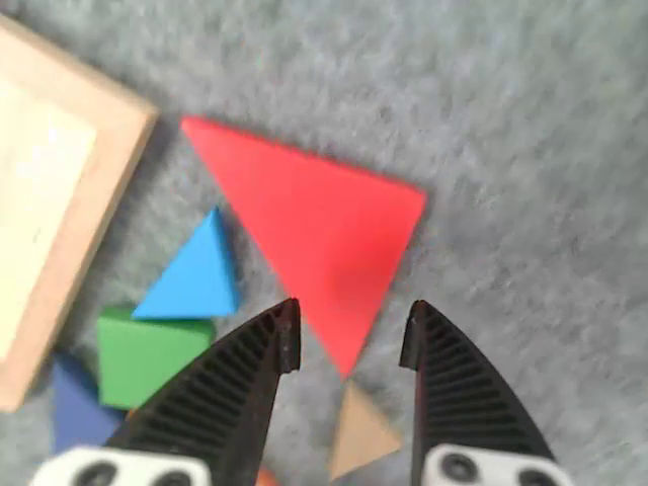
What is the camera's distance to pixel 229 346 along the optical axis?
0.336 ft

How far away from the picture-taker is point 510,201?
138mm

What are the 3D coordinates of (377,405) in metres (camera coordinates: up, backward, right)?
(-0.063, -0.172, 0.022)

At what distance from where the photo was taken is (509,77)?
0.12 metres

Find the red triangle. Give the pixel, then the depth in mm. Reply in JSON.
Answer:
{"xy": [315, 228], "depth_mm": 134}

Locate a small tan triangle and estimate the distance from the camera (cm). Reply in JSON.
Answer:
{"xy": [359, 434], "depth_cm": 16.7}

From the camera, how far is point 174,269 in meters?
0.14

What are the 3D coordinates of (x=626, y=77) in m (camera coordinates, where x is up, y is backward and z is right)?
(0.043, -0.124, 0.083)

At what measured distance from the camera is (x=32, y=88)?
0.12m

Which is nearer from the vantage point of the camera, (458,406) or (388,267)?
(458,406)

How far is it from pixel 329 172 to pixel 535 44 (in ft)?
0.20

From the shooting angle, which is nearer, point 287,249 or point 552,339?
point 287,249

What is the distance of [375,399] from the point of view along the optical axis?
171 millimetres

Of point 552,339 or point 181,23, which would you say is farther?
point 552,339

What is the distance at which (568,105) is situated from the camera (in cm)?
12.7

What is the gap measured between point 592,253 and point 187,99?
0.13 metres

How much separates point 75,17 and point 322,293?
100mm

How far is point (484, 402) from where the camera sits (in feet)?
0.29

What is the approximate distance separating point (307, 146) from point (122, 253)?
0.07m
